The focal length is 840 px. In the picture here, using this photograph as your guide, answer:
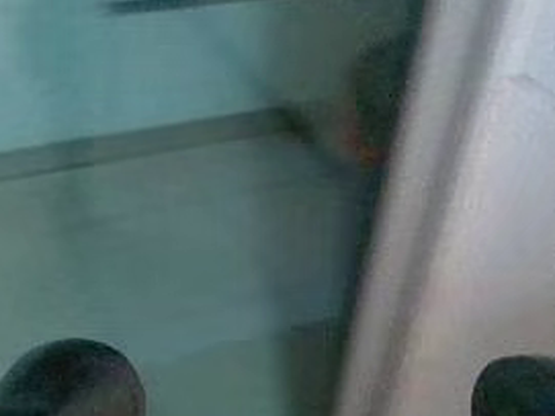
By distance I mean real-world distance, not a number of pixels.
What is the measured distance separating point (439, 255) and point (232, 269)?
0.595ft

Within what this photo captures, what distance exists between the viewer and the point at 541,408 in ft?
0.286

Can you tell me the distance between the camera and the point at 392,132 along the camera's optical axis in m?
0.662

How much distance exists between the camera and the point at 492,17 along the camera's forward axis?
1.947 feet

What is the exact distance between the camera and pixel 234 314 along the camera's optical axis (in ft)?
2.540

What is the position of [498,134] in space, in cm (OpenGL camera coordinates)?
(16.0, 5.2, -62.5)

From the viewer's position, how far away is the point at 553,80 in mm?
571

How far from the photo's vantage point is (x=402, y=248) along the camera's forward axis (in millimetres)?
738

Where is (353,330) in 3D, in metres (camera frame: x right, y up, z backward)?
(0.073, -0.120, -0.810)

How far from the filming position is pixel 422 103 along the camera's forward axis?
24.88 inches

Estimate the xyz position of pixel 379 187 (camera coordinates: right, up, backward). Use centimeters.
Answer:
(8.4, 1.6, -70.5)

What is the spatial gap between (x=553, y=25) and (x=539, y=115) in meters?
0.060

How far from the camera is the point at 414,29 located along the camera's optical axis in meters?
0.606

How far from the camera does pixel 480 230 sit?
2.199 ft

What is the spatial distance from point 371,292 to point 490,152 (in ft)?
0.623
